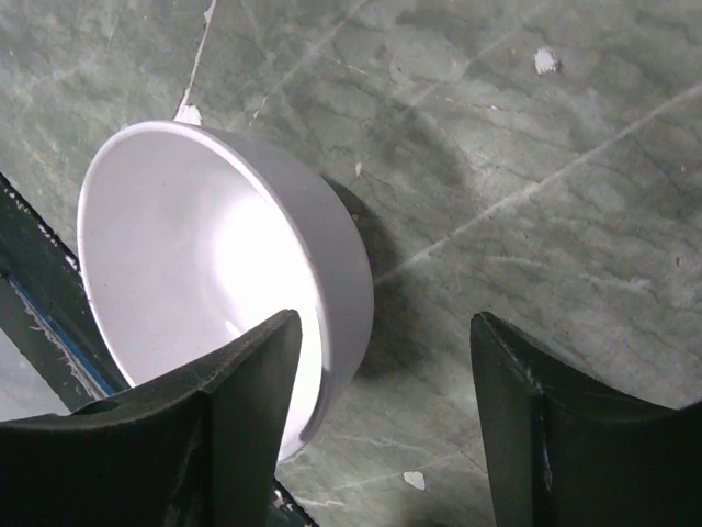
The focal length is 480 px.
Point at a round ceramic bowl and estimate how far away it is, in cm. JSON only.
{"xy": [222, 244], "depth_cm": 19.3}
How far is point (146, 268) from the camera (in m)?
0.180
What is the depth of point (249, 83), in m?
0.177
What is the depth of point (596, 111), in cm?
12.4
